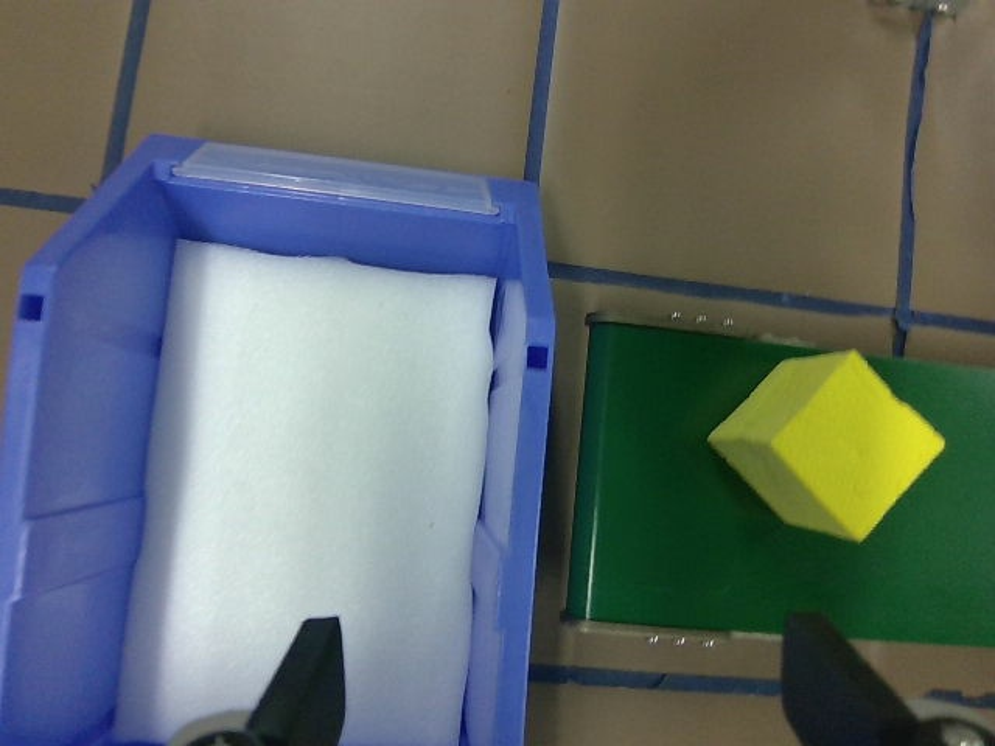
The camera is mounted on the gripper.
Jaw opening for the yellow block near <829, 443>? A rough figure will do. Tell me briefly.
Width-wise, the yellow block near <829, 443> comes in at 8 centimetres.
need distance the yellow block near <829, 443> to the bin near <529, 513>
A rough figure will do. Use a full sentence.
The direct distance between the yellow block near <829, 443> and the bin near <529, 513> works out to 13 centimetres.
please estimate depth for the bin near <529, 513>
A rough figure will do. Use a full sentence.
The distance from the camera to the bin near <529, 513> is 28 centimetres.
